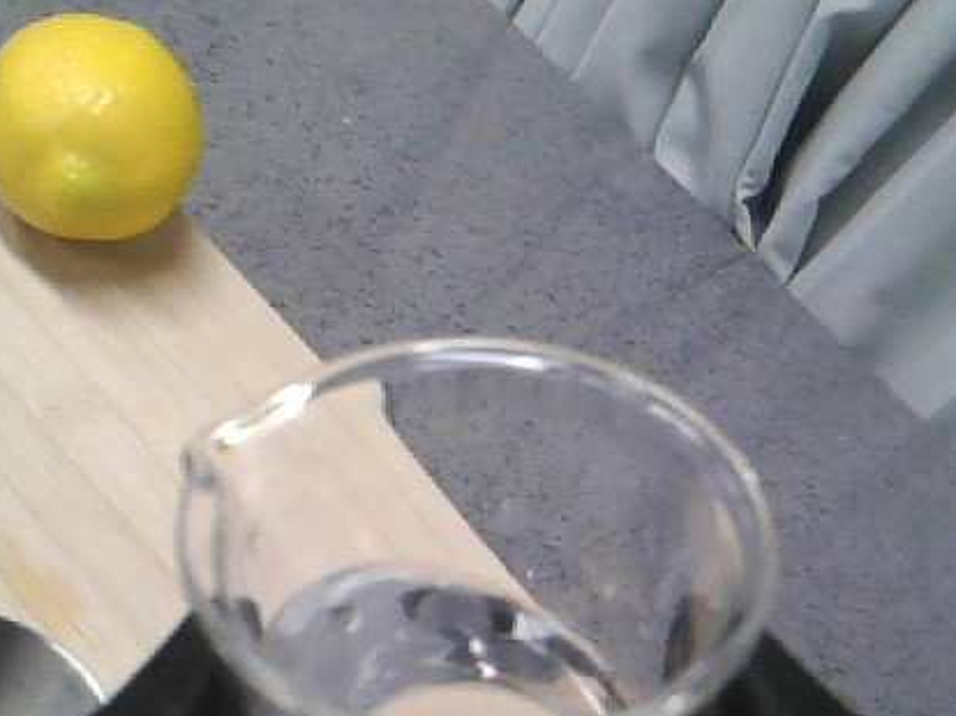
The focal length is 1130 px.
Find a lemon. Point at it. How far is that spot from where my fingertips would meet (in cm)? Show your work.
Where the fingertips would meet: pixel (483, 681), depth ≈ 11.7 cm
Lemon: pixel (86, 105), depth ≈ 32.0 cm
Ahead = object depth - fingertip depth = 32.0 - 11.7 = 20.3 cm
Right of the fingertips ≈ -11.1 cm
Down from the fingertips ≈ -10.8 cm
Straight-line distance = sqrt(ahead^2 + right^2 + down^2) = sqrt(20.3^2 + (-11.1)^2 + (-10.8)^2) = 25.5 cm
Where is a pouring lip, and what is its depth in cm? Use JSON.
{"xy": [703, 677], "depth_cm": 9.9}
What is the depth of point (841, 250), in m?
0.609
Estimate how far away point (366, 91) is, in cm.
55.0
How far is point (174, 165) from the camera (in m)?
0.337
